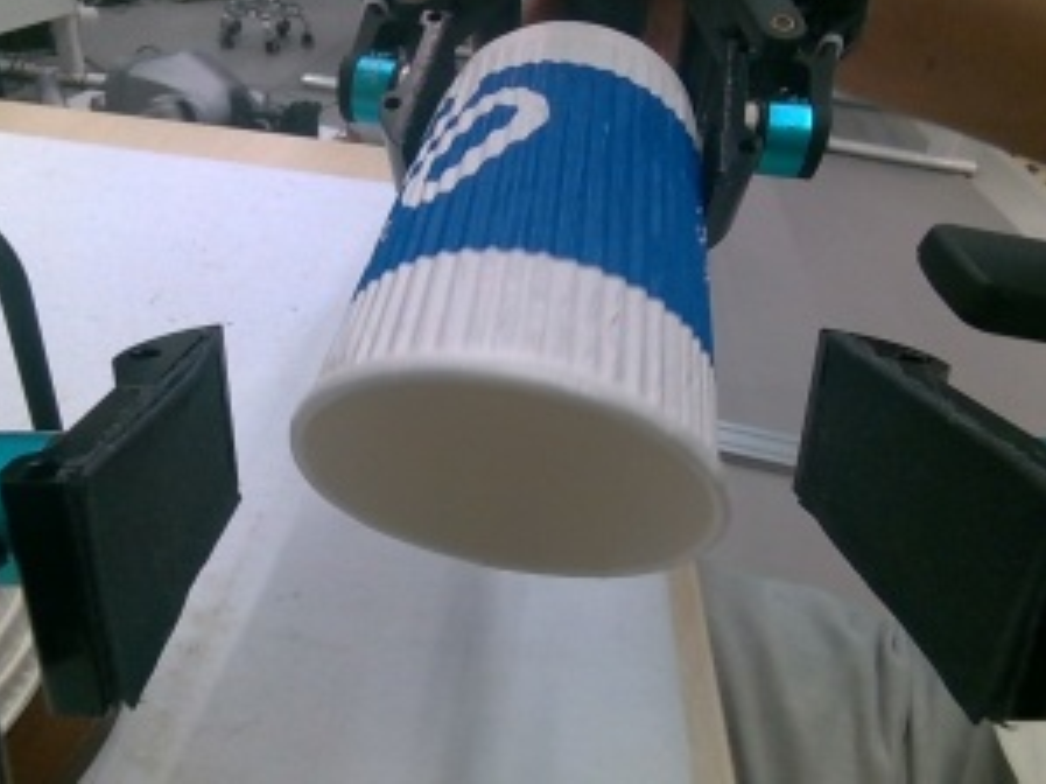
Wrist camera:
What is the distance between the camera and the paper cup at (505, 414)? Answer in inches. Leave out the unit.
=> 3.9
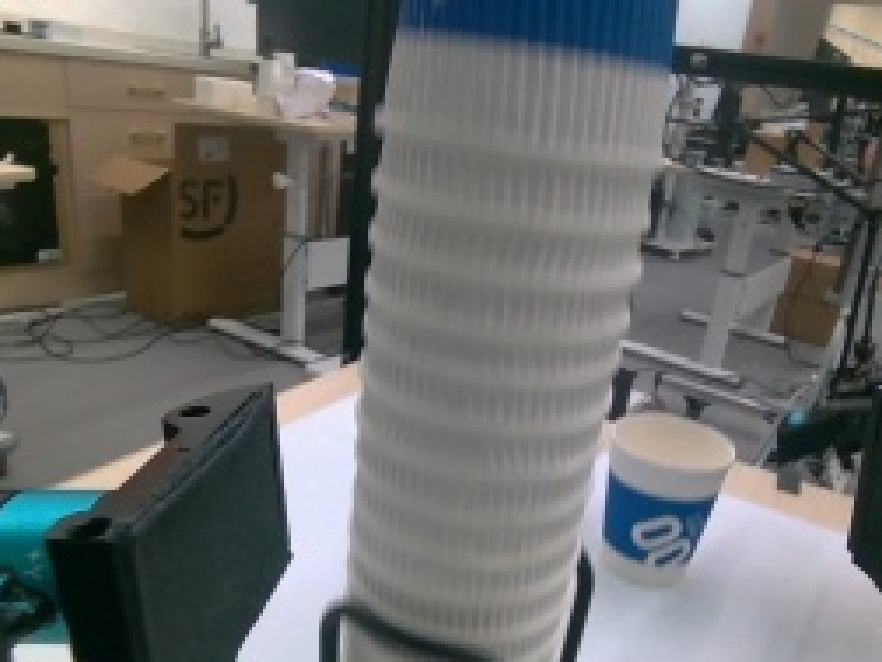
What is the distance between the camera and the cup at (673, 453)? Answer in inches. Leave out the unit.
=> 19.2
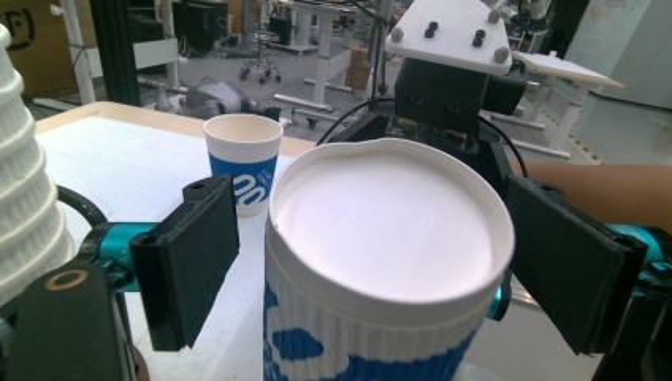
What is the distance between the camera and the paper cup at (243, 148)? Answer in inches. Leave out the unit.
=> 12.7
